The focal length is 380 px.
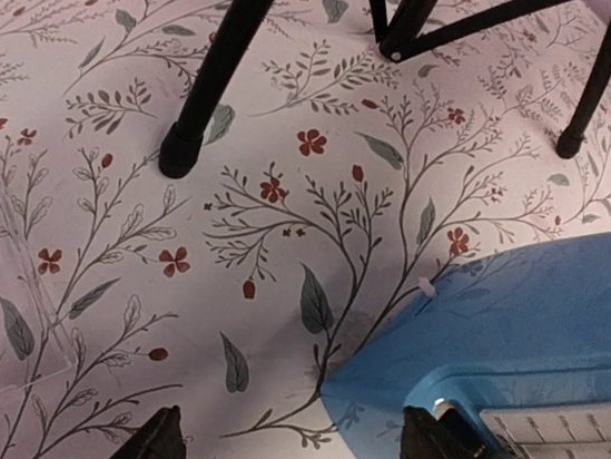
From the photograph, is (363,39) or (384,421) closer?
(384,421)

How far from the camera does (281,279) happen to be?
170 millimetres

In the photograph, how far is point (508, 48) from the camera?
0.276m

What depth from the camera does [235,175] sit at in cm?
18.3

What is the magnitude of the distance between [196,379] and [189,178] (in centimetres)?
9.4

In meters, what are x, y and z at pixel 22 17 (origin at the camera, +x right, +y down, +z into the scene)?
(-0.203, -0.156, 0.192)

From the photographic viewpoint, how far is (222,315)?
6.28 inches

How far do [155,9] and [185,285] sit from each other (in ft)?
0.611

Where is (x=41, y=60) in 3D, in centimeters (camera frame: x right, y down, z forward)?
(-16.5, -10.8, 18.3)

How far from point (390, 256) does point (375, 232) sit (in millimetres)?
14

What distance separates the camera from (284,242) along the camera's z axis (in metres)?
0.177

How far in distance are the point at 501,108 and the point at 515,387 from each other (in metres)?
0.222

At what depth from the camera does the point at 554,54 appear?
29.8 cm

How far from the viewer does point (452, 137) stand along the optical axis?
0.221 metres

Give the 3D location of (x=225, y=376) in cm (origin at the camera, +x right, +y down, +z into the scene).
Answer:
(-3.4, 6.2, 15.1)

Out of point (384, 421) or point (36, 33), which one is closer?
point (384, 421)

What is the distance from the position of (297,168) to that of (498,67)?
0.659 ft

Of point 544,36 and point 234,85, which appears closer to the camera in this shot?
point 234,85

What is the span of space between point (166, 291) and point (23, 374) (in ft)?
0.266

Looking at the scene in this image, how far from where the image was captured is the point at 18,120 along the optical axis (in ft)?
0.550

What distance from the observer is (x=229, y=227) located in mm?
173

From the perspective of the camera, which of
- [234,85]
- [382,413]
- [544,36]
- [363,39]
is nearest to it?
[382,413]

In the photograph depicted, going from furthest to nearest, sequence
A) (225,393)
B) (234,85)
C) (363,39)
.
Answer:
(363,39) → (234,85) → (225,393)
